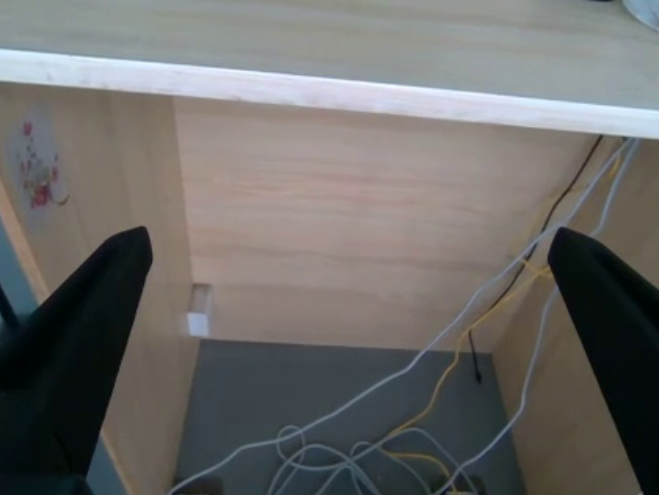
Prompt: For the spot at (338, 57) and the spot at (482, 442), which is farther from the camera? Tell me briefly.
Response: I'd go with the spot at (482, 442).

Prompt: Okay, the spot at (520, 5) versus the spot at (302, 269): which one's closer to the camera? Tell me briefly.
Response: The spot at (520, 5), by the look of it.

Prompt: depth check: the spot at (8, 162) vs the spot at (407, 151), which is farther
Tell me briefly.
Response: The spot at (407, 151) is further away.

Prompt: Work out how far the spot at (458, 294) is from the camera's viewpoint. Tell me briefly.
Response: Its depth is about 116.0cm.

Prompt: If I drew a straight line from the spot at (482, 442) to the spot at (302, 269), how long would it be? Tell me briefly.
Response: They're about 55.4cm apart.

